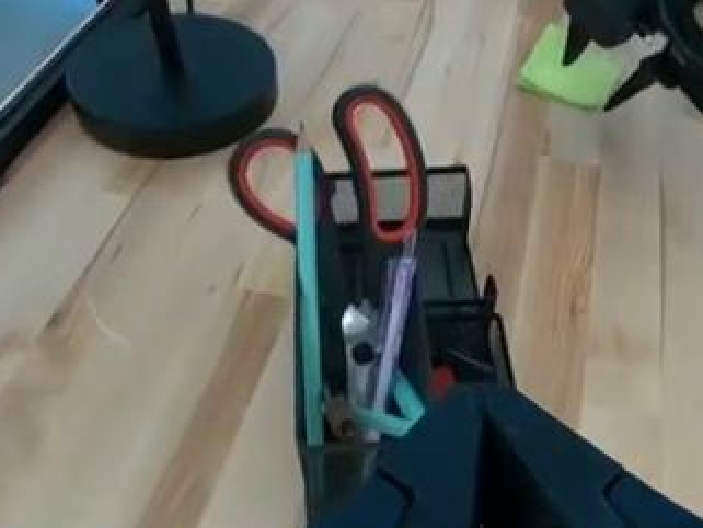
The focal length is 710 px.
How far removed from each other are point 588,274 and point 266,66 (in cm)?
28.6

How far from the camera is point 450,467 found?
74 mm

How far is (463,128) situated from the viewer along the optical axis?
1.776ft

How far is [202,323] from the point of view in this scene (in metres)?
0.421

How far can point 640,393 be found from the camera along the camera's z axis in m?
0.384

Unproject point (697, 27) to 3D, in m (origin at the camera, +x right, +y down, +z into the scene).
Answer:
(0.224, -0.153, 0.443)

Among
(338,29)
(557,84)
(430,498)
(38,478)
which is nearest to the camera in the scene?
(430,498)

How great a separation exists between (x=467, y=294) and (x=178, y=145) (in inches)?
9.12

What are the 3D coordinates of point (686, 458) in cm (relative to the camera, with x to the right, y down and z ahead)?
(17.8, 10.3, 35.7)

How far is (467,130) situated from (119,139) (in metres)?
0.251

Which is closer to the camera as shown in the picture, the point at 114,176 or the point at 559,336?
the point at 559,336

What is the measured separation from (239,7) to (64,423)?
42.0 centimetres

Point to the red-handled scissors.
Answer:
[371,145]

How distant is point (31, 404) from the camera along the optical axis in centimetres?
38.5

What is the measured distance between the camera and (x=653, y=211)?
48.2cm

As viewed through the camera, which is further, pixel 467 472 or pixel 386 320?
pixel 386 320

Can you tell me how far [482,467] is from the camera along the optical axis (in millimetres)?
83

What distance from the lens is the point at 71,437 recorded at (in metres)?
0.373
